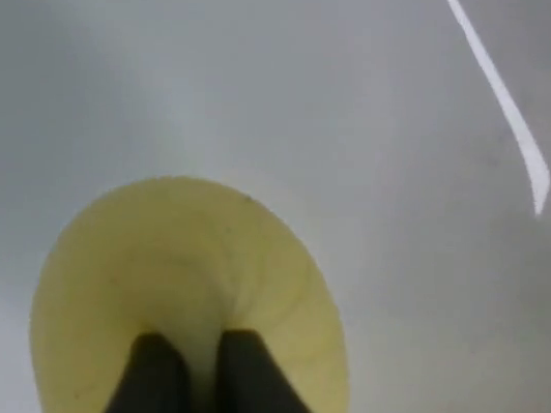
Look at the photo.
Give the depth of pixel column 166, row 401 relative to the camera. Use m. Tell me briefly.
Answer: Looks like 0.097 m.
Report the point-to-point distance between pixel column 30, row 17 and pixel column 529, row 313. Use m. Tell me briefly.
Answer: 0.112 m or so.
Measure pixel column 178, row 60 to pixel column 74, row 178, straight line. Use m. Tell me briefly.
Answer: Around 0.032 m, point to point.
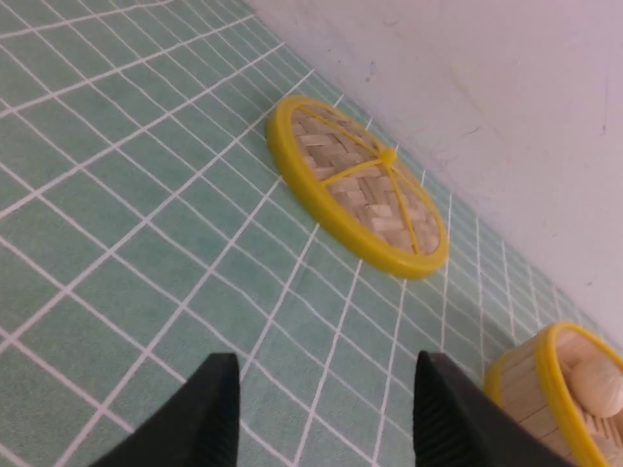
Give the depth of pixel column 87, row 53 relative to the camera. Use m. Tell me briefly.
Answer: Looks like 0.406 m.
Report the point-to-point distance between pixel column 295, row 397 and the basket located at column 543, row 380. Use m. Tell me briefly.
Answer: 0.219 m or so.
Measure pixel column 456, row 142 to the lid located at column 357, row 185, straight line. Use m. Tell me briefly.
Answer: Around 0.328 m, point to point.
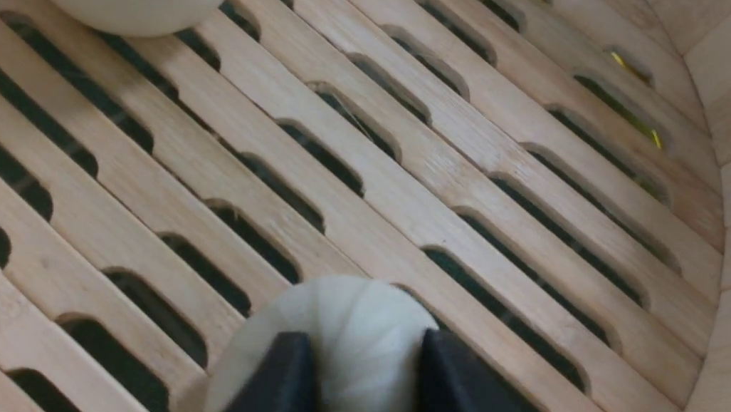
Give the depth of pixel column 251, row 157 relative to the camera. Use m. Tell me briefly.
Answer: Looks like 0.157 m.
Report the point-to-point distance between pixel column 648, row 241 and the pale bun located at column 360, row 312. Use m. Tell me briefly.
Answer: 0.096 m or so.
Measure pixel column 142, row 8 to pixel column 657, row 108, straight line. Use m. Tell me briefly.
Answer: Around 0.142 m, point to point.
